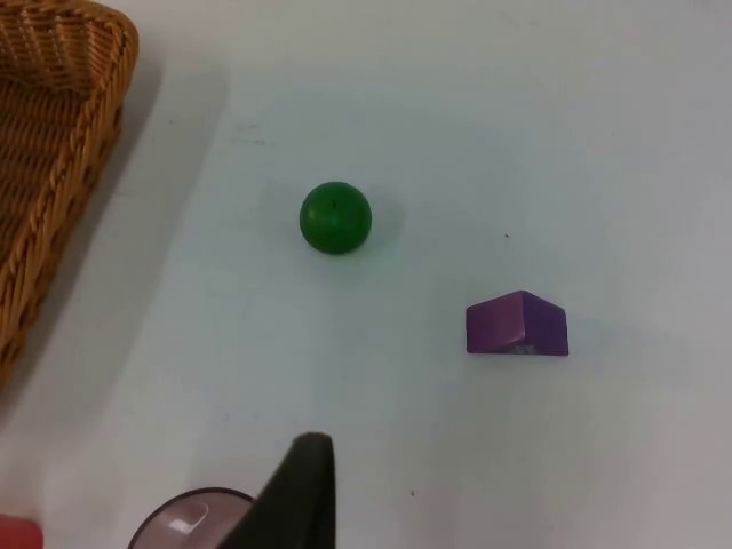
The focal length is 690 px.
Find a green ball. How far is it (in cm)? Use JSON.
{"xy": [334, 216], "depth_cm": 41.4}
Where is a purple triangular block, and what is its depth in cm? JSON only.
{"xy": [515, 323], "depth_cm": 38.9}
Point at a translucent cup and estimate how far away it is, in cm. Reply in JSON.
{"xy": [189, 519], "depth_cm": 29.7}
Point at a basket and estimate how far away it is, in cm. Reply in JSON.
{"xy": [52, 103], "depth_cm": 48.3}
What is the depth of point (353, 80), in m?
0.501
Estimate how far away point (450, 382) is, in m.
0.408
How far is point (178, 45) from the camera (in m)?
0.517
